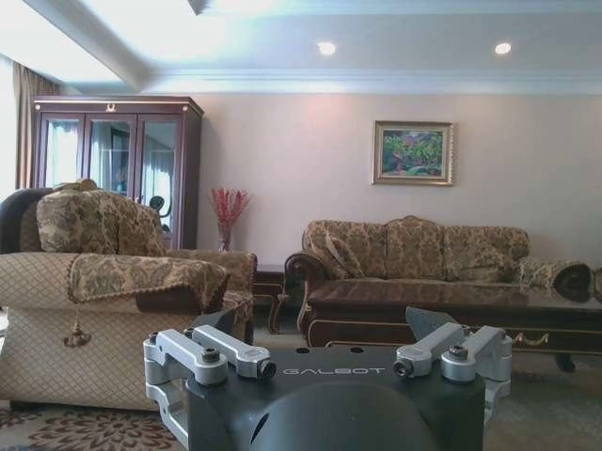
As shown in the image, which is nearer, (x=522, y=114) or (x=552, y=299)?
(x=552, y=299)

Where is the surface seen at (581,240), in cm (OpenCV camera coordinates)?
(273.5, 9.5, 359.2)

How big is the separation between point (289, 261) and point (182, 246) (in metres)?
1.22

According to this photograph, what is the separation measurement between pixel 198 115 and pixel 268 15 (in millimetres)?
1267

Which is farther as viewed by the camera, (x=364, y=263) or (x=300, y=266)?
(x=364, y=263)

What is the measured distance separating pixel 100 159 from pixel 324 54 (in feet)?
7.76

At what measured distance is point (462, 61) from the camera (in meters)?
3.53

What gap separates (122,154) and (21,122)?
3.293ft

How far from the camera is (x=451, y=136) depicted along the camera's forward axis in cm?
368.6

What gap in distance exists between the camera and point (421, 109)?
12.296 ft

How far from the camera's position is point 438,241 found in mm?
3414

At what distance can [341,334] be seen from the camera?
166.6 cm

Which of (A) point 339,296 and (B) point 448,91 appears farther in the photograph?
(B) point 448,91

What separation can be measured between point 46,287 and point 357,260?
2444 millimetres

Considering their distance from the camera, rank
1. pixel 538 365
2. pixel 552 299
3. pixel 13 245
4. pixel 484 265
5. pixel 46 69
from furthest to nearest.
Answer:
pixel 46 69 > pixel 484 265 > pixel 538 365 > pixel 552 299 > pixel 13 245

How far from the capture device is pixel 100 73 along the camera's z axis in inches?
138.79

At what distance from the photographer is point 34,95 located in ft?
11.87

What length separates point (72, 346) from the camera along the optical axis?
1.35 meters

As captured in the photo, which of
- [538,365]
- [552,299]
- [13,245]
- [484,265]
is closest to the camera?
[13,245]

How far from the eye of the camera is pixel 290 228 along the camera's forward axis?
12.426 feet

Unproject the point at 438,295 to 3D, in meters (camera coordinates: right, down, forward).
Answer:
(0.670, 0.320, 1.813)

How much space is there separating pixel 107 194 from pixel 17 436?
1.08 meters

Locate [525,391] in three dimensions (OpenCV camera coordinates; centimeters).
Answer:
(117.7, 85.1, 193.7)
